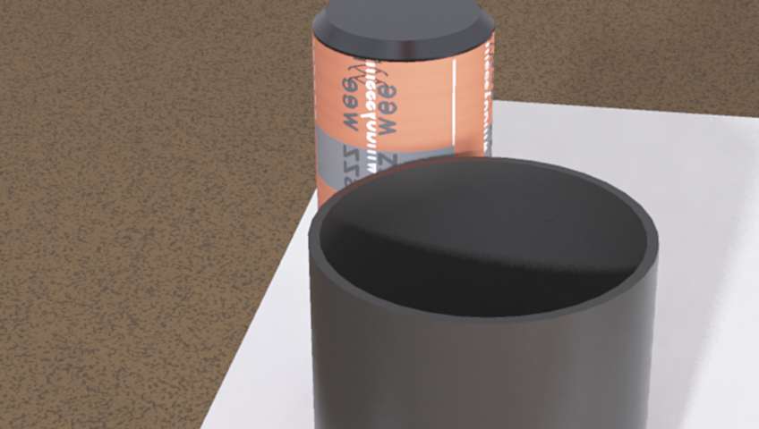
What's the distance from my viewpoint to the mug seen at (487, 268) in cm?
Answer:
About 52.2 cm
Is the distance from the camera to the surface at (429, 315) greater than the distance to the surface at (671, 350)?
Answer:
No
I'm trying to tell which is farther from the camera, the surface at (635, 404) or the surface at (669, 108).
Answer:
The surface at (669, 108)
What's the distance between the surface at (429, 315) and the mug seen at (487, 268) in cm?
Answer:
About 9.2 cm
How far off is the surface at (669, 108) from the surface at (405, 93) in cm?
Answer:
About 104.5 cm
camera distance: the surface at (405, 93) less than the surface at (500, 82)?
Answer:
Yes
